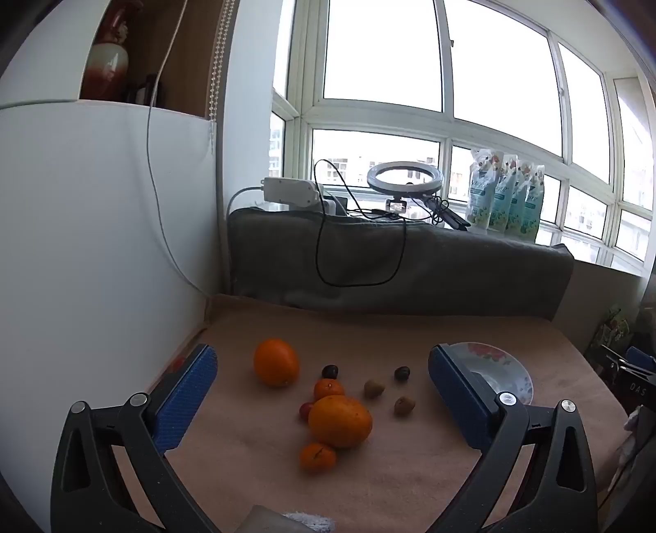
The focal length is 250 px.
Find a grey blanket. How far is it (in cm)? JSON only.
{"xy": [449, 272], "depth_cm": 43.8}
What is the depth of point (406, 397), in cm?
29.4
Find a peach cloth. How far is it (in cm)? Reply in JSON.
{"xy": [235, 459], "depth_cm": 21.3}
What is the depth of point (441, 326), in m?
0.46
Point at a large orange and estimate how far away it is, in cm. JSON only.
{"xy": [340, 422], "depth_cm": 22.6}
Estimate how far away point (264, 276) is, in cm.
50.2
